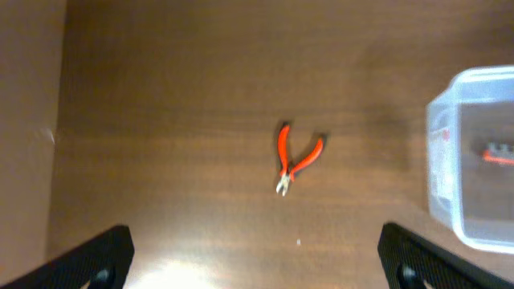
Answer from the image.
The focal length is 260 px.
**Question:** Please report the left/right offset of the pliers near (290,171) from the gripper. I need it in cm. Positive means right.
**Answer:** +4.9

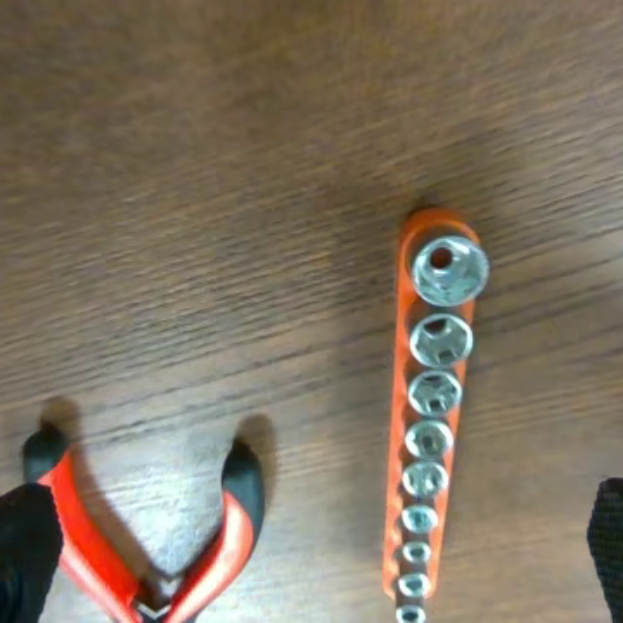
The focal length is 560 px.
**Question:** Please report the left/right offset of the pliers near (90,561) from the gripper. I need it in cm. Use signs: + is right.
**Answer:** -7.7

